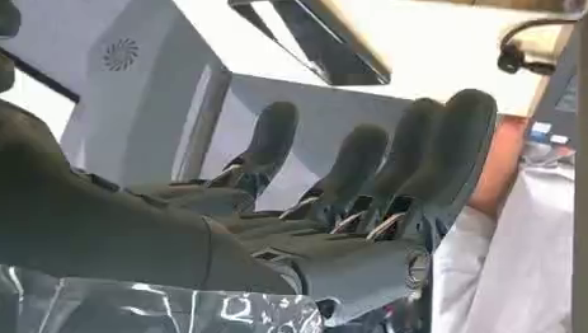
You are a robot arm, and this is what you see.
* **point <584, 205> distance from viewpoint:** 10 in
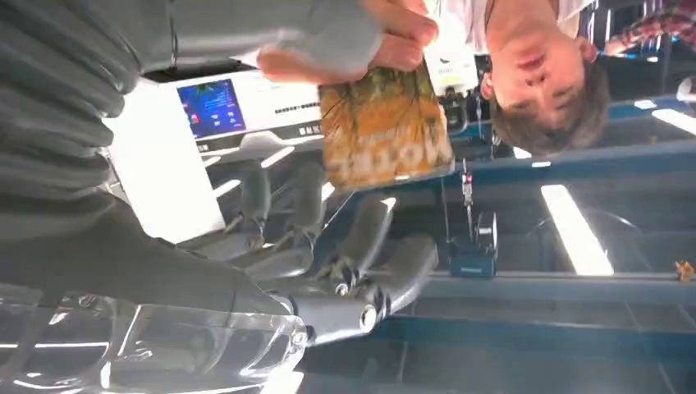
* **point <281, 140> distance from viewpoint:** 279 in
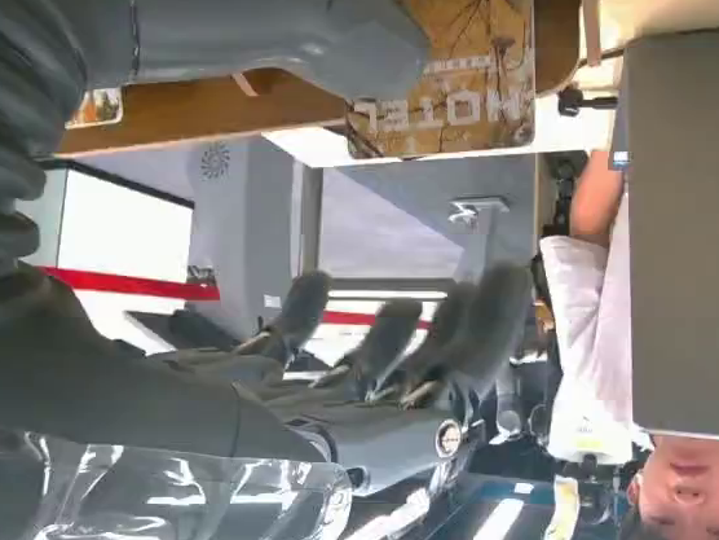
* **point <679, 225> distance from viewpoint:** 11 in
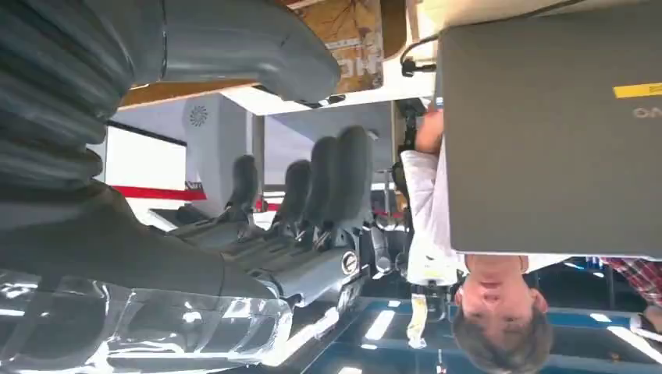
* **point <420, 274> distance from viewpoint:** 80 in
